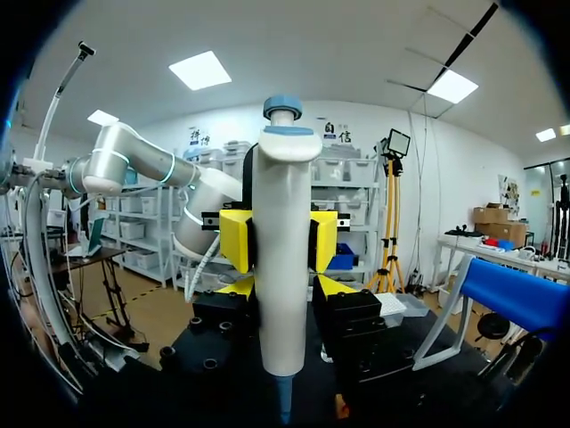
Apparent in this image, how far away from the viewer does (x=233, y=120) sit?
8.023 ft

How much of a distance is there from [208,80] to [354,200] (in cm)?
214.8

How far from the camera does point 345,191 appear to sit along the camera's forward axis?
82.03 inches

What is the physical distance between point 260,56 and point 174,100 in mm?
1530

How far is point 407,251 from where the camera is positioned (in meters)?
2.15

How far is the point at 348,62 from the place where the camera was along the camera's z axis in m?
1.48

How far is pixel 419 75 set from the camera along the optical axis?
134.3cm

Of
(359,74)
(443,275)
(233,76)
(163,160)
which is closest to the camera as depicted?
(163,160)

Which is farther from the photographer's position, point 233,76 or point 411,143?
point 411,143

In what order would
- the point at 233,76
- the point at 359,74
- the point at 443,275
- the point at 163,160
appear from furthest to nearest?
the point at 443,275 > the point at 233,76 > the point at 359,74 > the point at 163,160

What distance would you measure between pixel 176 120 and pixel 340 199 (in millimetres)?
2929

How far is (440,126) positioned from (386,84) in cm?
136.9

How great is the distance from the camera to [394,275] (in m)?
2.10

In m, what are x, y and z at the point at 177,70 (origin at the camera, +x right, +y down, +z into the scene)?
(-1.263, -1.558, 1.419)

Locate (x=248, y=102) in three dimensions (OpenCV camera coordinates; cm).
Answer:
(-59.1, -155.3, 242.5)

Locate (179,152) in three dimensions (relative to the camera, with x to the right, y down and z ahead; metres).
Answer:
(-1.737, -0.877, 2.530)

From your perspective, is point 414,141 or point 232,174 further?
point 414,141

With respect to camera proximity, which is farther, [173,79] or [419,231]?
[419,231]

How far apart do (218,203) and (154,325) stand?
176.5 cm

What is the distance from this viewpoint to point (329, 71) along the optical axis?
1685 mm

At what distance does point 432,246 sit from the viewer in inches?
83.51

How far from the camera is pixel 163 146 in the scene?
257.6cm

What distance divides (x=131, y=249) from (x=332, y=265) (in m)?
3.03
